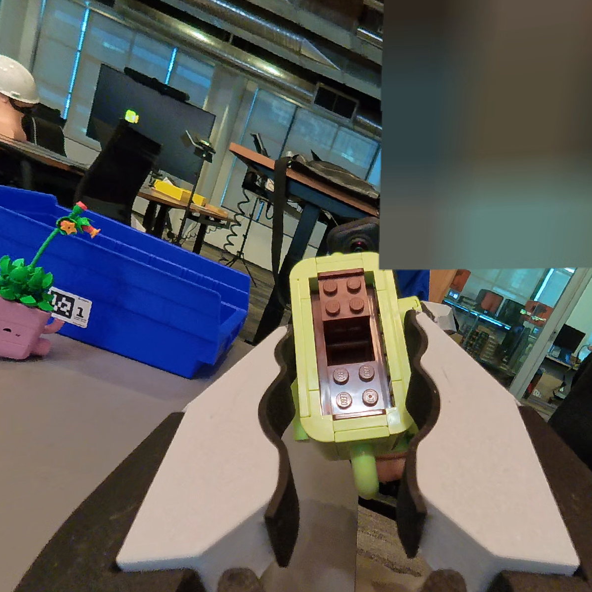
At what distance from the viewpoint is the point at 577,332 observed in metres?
4.427

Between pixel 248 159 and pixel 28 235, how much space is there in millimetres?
1438

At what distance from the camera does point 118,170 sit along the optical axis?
7.434 ft

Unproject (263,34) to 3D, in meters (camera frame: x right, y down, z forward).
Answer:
(-0.298, -2.869, 5.317)

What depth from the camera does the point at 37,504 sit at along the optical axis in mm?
219

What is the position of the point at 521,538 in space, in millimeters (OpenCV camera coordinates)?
(37, 40, 55)

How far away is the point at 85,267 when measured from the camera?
0.421 meters

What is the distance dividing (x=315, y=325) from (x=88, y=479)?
0.677 feet

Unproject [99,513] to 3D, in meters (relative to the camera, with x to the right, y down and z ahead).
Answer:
(-0.034, 0.039, 0.069)

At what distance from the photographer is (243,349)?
0.614 meters

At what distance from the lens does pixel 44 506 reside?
21.9 cm

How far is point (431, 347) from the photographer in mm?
108

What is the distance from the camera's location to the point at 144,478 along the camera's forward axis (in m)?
0.075

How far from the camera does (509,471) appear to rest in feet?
0.223
